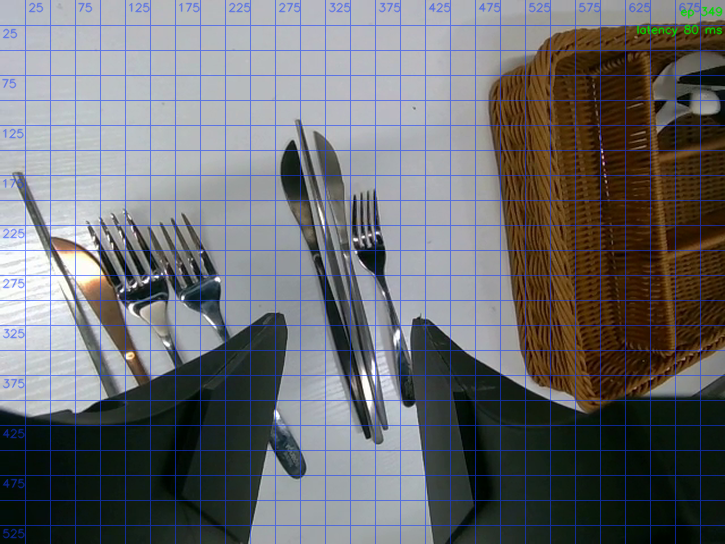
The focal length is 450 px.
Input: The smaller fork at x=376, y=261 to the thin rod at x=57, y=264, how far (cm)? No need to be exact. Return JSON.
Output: {"result_cm": 19}
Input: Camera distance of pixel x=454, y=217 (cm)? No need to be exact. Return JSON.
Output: {"result_cm": 35}
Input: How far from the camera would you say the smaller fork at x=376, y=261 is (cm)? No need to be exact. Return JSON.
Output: {"result_cm": 32}
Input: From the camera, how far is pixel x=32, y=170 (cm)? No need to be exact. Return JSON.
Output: {"result_cm": 23}
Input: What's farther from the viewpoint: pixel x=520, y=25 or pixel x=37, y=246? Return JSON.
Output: {"result": "pixel x=520, y=25"}
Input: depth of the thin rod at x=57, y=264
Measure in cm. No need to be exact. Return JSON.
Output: {"result_cm": 23}
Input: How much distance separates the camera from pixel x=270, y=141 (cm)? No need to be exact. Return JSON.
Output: {"result_cm": 28}
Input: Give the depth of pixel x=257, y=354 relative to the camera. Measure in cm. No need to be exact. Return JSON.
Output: {"result_cm": 12}
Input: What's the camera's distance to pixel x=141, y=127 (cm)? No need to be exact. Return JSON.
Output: {"result_cm": 25}
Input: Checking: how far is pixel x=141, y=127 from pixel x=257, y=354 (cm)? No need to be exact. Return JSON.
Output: {"result_cm": 19}
